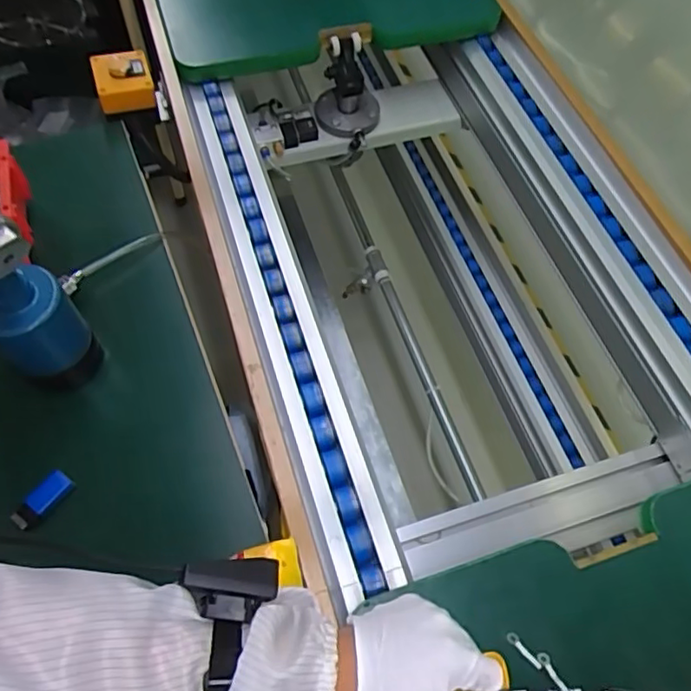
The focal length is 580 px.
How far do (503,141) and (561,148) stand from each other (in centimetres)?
12.4

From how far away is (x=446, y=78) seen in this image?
1.01 meters

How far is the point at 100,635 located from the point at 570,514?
512mm

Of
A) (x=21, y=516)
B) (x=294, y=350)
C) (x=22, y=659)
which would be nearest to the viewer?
(x=22, y=659)

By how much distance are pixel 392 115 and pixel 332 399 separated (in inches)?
23.27

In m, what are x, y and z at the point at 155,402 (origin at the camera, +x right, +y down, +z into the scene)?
(-0.221, 0.066, 0.680)

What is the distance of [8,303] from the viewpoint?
530 mm

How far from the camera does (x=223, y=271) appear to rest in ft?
2.21

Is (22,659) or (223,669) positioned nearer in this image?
(22,659)

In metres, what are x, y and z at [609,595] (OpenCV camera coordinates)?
(0.230, 0.217, 0.506)

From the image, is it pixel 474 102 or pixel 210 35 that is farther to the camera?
pixel 210 35

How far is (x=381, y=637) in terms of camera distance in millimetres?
425

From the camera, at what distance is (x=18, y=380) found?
606 millimetres

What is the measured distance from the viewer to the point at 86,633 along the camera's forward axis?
36.3 centimetres

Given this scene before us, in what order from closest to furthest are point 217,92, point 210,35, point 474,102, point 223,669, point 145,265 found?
point 223,669
point 145,265
point 217,92
point 474,102
point 210,35

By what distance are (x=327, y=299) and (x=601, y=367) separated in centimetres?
91.4

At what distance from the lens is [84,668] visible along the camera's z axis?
0.35 metres

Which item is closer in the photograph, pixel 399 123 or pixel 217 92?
pixel 217 92

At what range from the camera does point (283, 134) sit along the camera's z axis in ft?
3.19

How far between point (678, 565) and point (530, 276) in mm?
1497

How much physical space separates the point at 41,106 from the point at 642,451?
6.474ft

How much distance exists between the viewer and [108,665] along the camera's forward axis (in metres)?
0.36

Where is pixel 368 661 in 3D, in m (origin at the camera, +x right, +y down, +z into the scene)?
(0.016, 0.227, 0.417)
